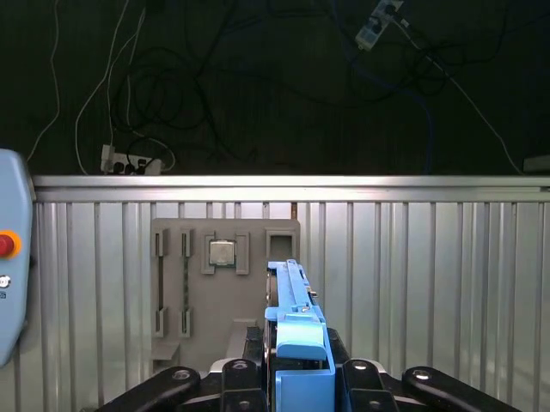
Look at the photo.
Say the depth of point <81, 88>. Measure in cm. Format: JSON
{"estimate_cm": 127.9}
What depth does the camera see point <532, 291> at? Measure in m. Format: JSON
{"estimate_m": 0.485}
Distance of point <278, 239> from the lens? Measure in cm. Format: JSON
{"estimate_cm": 47.0}
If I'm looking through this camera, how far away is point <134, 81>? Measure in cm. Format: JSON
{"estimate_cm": 127.5}
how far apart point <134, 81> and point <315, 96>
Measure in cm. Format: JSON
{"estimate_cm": 68.8}
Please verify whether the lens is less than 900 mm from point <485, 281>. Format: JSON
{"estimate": true}
